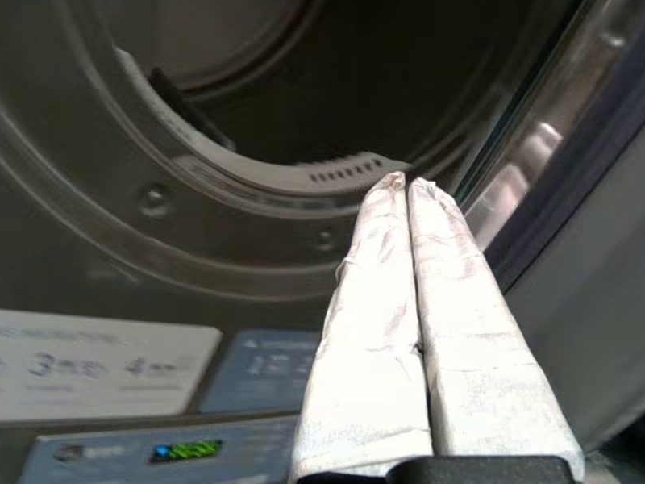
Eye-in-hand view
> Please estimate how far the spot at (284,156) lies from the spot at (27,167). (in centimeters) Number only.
18.1
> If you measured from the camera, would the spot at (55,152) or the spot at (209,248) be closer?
spot at (55,152)
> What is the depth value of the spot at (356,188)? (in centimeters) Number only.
46.0
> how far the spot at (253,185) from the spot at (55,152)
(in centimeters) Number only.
13.7
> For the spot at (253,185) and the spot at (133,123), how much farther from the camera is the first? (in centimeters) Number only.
6.9
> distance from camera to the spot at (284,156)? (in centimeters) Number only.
42.3
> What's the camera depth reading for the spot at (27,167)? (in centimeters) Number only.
30.5
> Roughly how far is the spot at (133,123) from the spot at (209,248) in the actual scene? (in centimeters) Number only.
10.5
